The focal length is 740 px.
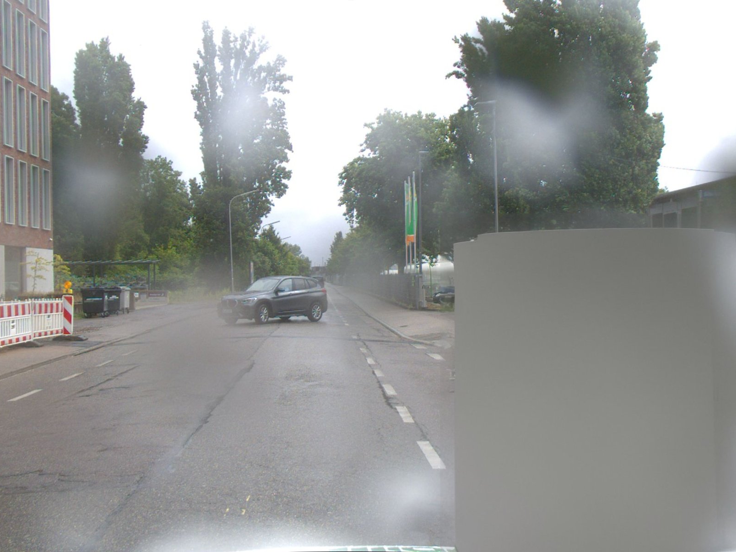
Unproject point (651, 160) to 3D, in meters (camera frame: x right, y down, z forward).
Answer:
(8.68, -3.36, 22.98)

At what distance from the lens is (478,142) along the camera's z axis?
35.1 m

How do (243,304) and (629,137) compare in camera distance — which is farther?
(243,304)

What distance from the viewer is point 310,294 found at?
27.1 metres

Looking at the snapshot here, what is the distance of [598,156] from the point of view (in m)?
22.4

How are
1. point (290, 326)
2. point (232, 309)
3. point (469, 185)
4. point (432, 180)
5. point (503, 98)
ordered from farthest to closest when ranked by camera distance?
point (432, 180)
point (469, 185)
point (232, 309)
point (503, 98)
point (290, 326)

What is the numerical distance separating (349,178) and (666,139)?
28.4m

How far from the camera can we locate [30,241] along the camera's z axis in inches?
1403

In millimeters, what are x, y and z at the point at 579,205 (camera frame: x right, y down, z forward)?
(6823, -2157, 24092)

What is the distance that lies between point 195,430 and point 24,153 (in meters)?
32.6

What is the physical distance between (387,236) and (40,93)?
71.5 ft

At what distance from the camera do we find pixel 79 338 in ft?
66.5

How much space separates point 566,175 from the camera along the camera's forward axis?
22.7 m

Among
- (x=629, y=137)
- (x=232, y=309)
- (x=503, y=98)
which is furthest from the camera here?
(x=232, y=309)

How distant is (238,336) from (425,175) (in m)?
31.2

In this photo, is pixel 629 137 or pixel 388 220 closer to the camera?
pixel 629 137

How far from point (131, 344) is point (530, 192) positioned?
1268cm

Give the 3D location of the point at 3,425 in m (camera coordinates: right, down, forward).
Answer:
(-3.73, 1.46, 7.51)

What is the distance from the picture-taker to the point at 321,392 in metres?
9.27

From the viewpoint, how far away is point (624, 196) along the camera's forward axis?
2255 cm

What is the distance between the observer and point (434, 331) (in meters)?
21.3

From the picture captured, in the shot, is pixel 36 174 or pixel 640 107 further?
pixel 36 174

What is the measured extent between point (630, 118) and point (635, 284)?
4.78 m
